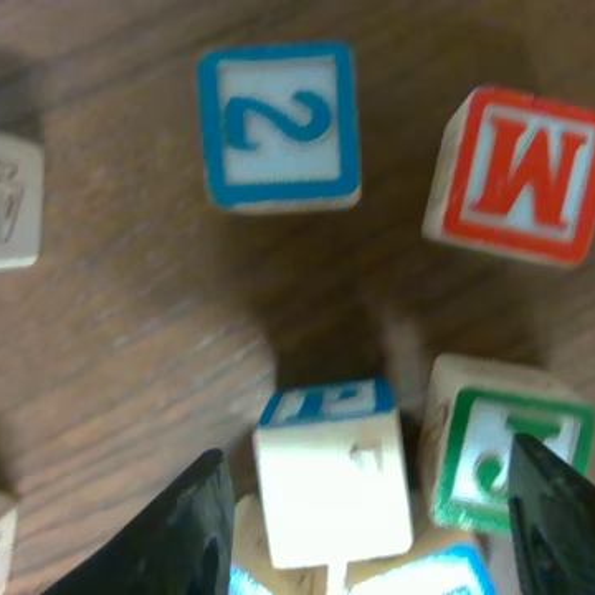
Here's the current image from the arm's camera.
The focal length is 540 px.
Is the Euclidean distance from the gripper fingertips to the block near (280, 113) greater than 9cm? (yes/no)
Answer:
no
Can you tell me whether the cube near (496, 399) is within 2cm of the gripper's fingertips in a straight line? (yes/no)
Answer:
no
